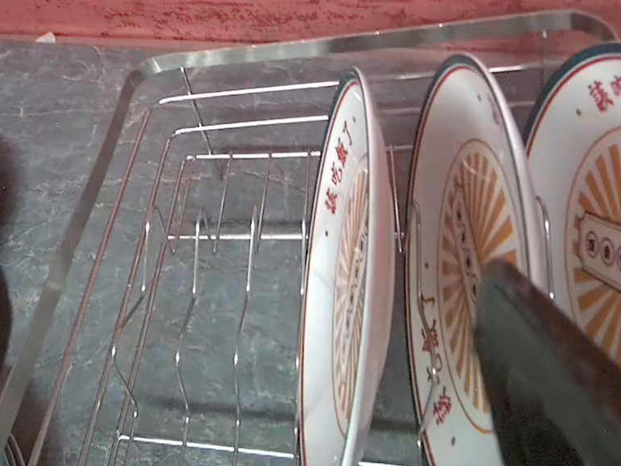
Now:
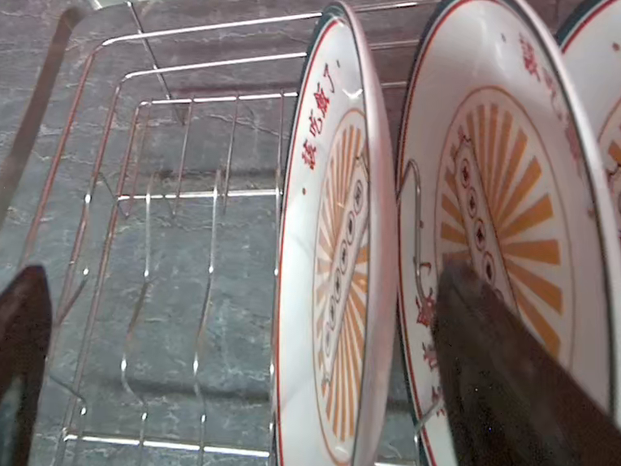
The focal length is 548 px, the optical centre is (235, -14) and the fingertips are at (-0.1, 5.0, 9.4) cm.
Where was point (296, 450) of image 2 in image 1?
[316, 450]
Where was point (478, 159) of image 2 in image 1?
[467, 200]
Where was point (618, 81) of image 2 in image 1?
[582, 140]
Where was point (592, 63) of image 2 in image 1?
[562, 126]
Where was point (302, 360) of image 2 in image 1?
[322, 377]
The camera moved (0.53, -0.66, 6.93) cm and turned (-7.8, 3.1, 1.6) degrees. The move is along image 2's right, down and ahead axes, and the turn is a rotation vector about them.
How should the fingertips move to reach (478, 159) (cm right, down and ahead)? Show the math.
Same point in image 1: (467, 200)
Lens distortion: small, but non-square pixels can throw off triangulation
Estimated depth ≈ 21.8 cm
Right of the camera ≈ 9.7 cm
Down from the camera ≈ 6.5 cm
From the fingertips = (right, down, depth) − fingertips = (9.7, 6.5, 21.8) − (-0.1, 5.0, 9.4) = (9.8, 1.5, 12.4) cm
Between the fingers? no
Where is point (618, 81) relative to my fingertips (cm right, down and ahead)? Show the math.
Same point in image 1: (582, 140)
Lens distortion: small
Without the rotation = (582, 140) rotated by (7.8, -3.1, -1.6) degrees = (536, 50)
Disparity in x = 536 − 618 = -82 px
Pixels from centre = 536 − 235 = 301 px
Depth = (focal length × move right − pixels from centre × move ahead) ÷ disparity = (548 × 0.53 − 301 × 6.93) ÷ (-82) = (290.44 − 2085.93) ÷ (-82) = -1795.49 ÷ (-82) = 21.9 cm
Right of the camera ≈ 15.3 cm
Down from the camera ≈ 3.6 cm
From the fingertips = (right, down, depth) − fingertips = (15.3, 3.6, 21.9) − (-0.1, 5.0, 9.4) = (15.4, -1.4, 12.5) cm
Between the fingers? no
